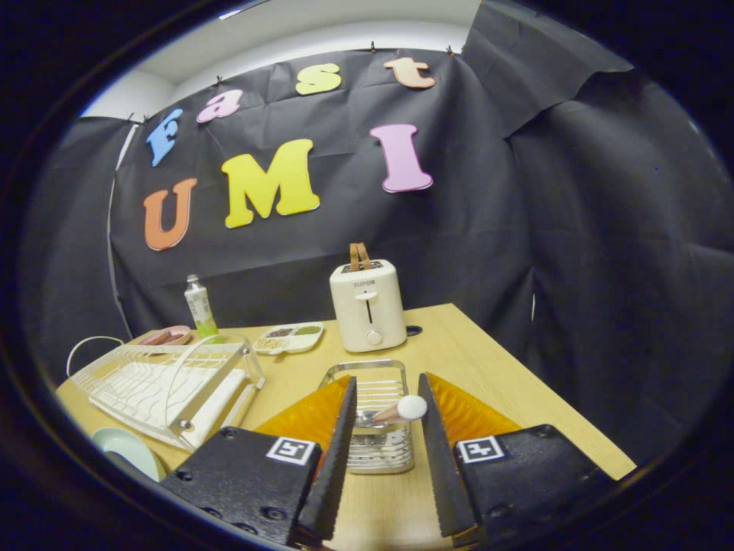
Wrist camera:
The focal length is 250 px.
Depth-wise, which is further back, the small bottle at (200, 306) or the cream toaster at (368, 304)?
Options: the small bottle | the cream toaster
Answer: the small bottle
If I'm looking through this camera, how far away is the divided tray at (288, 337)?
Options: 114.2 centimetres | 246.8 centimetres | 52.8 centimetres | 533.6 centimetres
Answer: 52.8 centimetres
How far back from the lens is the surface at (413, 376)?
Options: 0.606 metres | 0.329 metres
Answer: 0.329 metres
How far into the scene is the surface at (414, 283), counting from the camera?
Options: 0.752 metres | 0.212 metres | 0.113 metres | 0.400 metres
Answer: 0.752 metres
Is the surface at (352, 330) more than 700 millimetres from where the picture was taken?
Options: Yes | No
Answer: No
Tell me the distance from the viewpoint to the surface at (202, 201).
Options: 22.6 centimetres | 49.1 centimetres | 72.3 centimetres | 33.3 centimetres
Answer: 72.3 centimetres
